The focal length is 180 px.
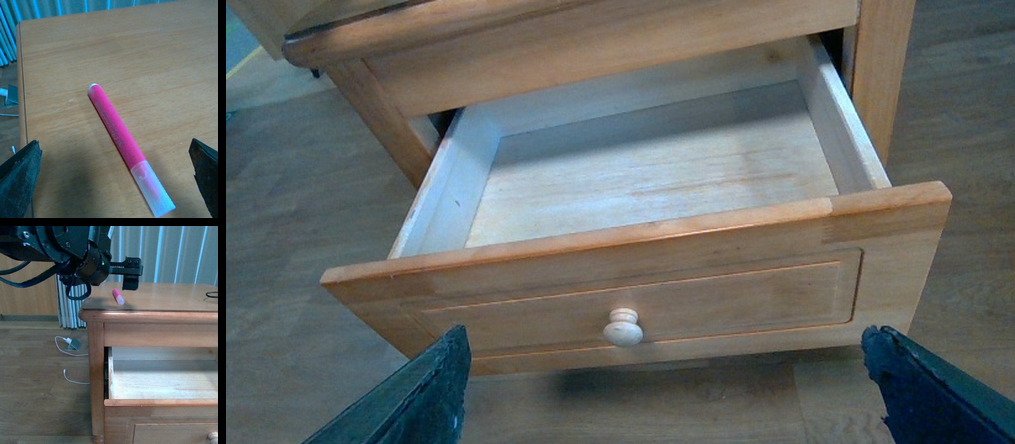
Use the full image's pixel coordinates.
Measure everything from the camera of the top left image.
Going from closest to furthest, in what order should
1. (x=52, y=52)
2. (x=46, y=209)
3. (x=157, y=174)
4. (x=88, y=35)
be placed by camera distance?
(x=46, y=209)
(x=157, y=174)
(x=52, y=52)
(x=88, y=35)

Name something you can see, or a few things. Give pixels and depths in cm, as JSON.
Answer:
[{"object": "marker", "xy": [120, 136], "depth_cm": 15.4}]

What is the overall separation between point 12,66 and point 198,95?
1.107 meters

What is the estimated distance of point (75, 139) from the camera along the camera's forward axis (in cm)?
16.4

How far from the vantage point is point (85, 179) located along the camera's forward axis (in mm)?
140

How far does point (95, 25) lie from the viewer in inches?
13.02

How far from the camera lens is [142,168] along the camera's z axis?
136mm

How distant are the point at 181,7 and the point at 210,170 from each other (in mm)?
417

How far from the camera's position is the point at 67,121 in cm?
17.8

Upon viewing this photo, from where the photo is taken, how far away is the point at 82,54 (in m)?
0.261

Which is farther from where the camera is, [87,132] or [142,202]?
[87,132]

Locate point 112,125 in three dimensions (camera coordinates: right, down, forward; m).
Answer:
(0.003, 0.014, 0.163)

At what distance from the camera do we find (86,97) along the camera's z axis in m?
0.202

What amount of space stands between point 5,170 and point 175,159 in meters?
0.130

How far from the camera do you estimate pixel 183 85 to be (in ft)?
0.726

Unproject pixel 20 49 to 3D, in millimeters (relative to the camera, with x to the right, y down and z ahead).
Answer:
(-138, -93, 272)

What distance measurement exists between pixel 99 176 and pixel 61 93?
0.344ft

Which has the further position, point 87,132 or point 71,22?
point 71,22
